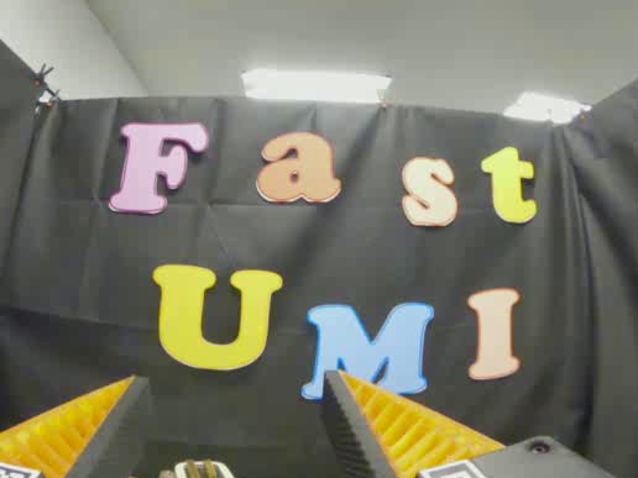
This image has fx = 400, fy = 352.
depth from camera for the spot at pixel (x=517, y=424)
~90.8cm
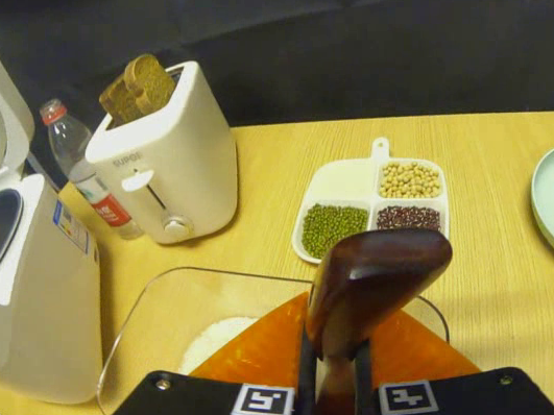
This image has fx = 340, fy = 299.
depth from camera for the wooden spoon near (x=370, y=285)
~7.2cm
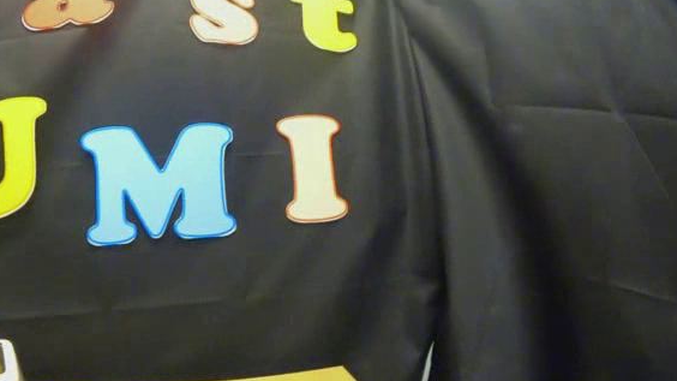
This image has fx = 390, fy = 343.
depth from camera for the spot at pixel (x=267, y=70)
~95.2cm
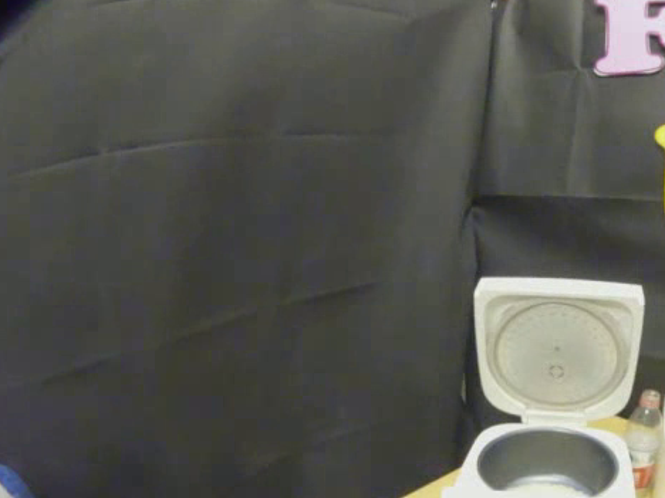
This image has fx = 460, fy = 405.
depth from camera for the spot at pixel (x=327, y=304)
~109.1cm
